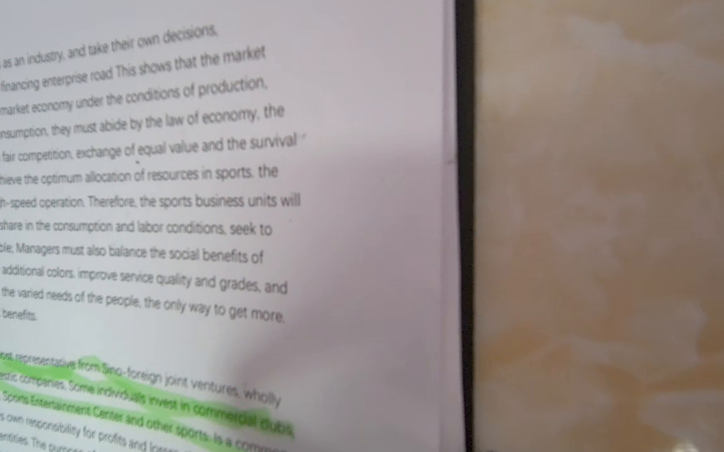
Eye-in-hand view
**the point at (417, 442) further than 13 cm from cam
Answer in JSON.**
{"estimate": false}

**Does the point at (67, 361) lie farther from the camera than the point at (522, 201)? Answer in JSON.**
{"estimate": true}

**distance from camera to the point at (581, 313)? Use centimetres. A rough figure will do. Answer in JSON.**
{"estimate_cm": 9}

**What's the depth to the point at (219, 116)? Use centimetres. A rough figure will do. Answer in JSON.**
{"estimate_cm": 10}

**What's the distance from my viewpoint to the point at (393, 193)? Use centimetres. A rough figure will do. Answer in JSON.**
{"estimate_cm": 9}

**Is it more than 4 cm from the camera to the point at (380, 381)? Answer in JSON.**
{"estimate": true}

